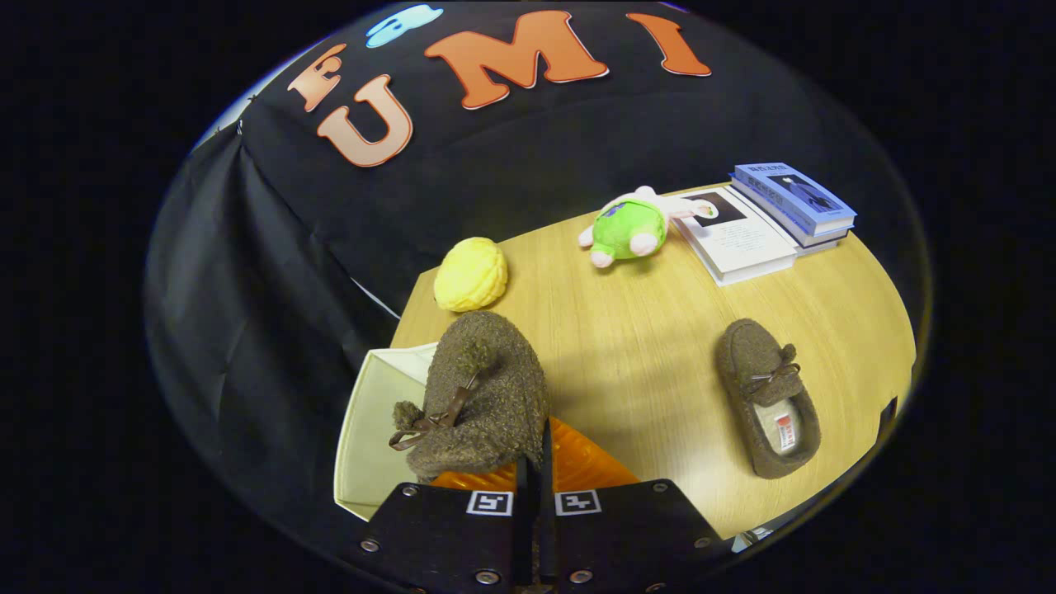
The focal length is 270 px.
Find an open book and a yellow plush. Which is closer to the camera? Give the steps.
Open book: at (738, 239), depth ≈ 35.1 cm
Yellow plush: at (471, 274), depth ≈ 47.6 cm
Depths: 35.1 < 47.6
Closer: open book
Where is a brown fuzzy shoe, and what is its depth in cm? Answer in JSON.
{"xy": [483, 396], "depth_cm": 12.4}
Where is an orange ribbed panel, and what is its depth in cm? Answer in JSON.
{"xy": [577, 466], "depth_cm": 8.9}
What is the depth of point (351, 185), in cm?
60.0
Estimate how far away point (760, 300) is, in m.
0.31
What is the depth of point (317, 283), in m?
0.70
